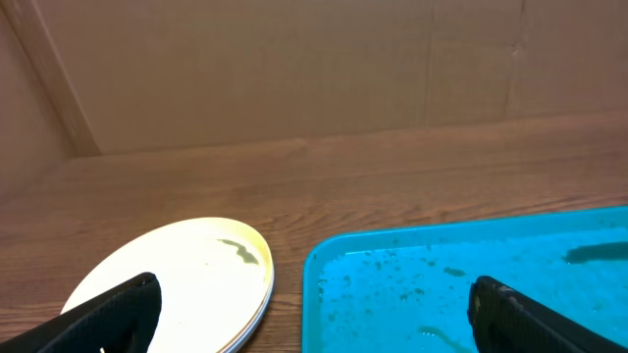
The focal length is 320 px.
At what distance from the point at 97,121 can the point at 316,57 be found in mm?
455

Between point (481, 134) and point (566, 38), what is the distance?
208mm

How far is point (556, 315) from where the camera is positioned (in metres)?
0.07

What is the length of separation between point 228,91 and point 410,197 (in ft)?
1.26

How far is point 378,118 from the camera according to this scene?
1.989 ft

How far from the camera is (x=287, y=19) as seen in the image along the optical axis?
528 millimetres

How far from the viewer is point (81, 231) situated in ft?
1.41

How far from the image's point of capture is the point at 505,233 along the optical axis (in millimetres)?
332

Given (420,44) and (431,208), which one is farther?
(420,44)

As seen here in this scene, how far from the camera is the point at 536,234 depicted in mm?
330

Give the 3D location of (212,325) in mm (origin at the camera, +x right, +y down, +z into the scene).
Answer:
(-90, 128, 276)

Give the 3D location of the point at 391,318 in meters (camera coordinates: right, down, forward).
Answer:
(0.063, 0.117, 0.265)

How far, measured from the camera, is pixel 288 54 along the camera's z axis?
556 mm

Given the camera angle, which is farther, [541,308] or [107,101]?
[107,101]

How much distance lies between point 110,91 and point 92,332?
665 millimetres

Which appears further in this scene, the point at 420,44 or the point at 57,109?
the point at 57,109

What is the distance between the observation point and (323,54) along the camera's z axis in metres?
0.55
